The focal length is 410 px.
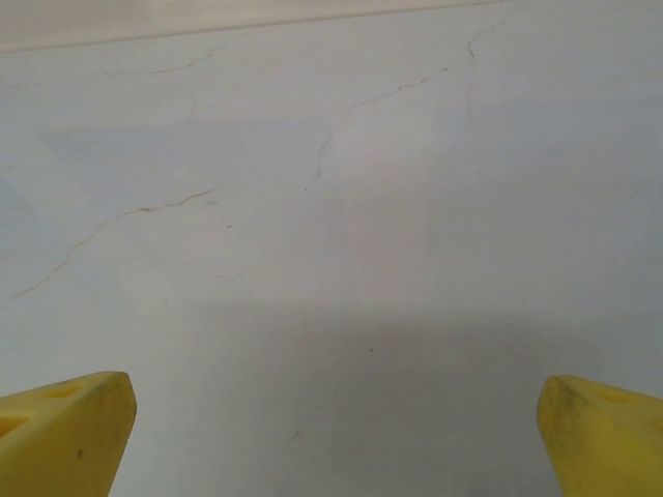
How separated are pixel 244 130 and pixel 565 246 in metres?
0.210

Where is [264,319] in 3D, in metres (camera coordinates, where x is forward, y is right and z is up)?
(0.190, -0.030, -0.033)

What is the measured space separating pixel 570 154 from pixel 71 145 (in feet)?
1.106

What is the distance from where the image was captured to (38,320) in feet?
0.678

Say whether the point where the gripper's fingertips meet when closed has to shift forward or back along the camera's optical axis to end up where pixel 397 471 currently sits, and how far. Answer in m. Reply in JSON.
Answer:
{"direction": "forward", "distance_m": 0.050}

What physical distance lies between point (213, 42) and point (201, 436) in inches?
13.50

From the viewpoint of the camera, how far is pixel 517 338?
0.168 metres

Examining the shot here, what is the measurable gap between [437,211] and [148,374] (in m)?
0.161

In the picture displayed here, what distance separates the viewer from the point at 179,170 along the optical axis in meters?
0.266

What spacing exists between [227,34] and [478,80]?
0.779ft

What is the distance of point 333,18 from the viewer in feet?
1.333

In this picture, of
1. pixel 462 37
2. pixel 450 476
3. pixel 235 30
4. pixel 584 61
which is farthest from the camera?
pixel 235 30

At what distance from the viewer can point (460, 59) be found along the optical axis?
0.301m

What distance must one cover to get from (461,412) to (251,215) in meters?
0.147

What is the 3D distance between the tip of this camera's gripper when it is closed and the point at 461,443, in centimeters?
8.0

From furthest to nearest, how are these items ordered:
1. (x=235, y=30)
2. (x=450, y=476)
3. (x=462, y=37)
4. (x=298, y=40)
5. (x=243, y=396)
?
1. (x=235, y=30)
2. (x=298, y=40)
3. (x=462, y=37)
4. (x=243, y=396)
5. (x=450, y=476)

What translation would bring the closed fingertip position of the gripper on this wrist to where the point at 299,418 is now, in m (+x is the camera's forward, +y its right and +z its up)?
(0.066, -0.013, -0.034)

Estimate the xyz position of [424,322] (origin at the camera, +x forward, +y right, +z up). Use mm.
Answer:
(178, 41, -32)

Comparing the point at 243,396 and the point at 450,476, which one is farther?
the point at 243,396

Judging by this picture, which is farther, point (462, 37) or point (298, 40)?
point (298, 40)

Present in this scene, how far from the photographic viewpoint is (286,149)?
264mm

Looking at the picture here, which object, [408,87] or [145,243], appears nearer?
[145,243]

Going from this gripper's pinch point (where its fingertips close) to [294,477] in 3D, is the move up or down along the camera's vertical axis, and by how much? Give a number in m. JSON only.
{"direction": "down", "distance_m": 0.050}

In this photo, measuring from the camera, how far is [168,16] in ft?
1.384

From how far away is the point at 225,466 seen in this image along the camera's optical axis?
153 millimetres

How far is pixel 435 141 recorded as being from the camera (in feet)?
0.818

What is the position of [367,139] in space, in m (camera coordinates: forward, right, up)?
(0.259, 0.024, 0.069)
